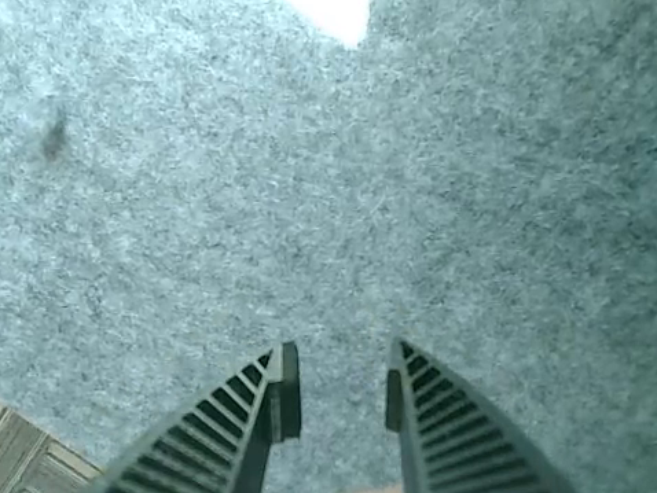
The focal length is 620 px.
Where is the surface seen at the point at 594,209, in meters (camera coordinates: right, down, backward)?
(0.090, -0.013, -0.210)

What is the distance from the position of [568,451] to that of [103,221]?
0.19 metres

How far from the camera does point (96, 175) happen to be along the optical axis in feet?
0.73

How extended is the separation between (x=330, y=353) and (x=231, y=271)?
47mm

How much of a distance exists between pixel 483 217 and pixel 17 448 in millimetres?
1112

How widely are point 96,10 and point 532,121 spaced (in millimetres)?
150

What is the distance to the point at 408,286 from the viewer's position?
221 mm

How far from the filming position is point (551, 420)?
22.4cm

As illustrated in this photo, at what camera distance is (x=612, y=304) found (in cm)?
21.6

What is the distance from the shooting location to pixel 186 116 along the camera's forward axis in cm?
21.6

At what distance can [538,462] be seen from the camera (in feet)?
0.30

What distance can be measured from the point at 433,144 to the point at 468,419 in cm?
12.5

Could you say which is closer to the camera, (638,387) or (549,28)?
(549,28)

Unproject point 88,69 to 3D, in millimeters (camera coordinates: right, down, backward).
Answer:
(-82, -61, -216)

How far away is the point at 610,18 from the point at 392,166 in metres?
0.08

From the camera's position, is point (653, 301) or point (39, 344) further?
point (39, 344)

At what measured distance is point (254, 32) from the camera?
0.21m

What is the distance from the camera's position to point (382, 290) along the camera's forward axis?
222mm

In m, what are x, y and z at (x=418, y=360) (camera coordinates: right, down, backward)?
(0.018, 0.023, -0.125)

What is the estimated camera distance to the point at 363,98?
21.0cm
